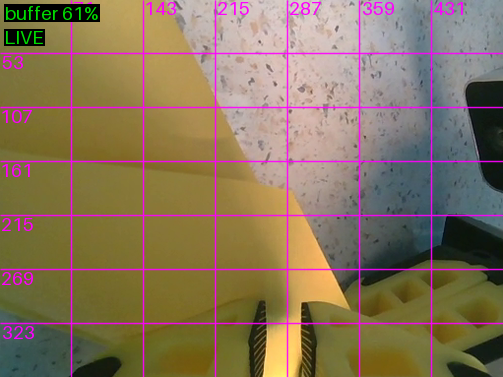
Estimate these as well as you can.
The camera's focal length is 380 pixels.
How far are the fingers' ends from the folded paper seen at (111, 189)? The distance separating the folded paper seen at (111, 189) from the fingertips is 2.0 in.
